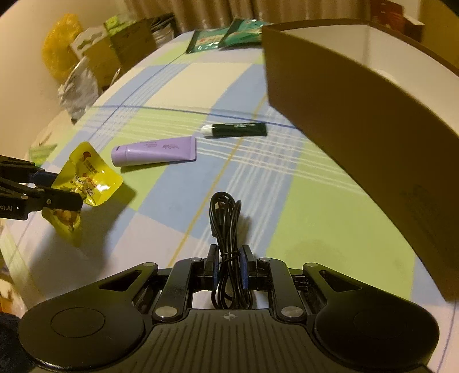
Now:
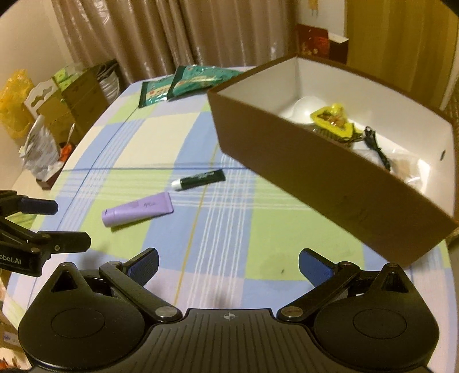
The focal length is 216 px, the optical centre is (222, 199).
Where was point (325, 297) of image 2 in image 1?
on the gripper
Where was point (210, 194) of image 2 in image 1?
[245, 148]
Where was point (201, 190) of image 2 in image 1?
[235, 141]
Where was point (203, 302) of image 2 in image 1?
hidden
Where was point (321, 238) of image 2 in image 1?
[370, 234]
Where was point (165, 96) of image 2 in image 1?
[216, 45]
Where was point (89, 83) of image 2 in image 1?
[141, 32]
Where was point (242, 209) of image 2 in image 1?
[281, 174]
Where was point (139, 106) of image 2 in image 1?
[186, 52]
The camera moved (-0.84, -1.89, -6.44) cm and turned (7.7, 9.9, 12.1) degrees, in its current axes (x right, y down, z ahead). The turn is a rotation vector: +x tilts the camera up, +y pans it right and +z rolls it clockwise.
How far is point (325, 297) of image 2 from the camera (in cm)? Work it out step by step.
Same point in image 1: it moves with the camera, so can't triangulate
Depth by eye ≈ 6.4 cm
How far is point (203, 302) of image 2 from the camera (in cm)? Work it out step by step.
Same point in image 1: hidden, so can't triangulate
Depth by eye ≈ 22.9 cm
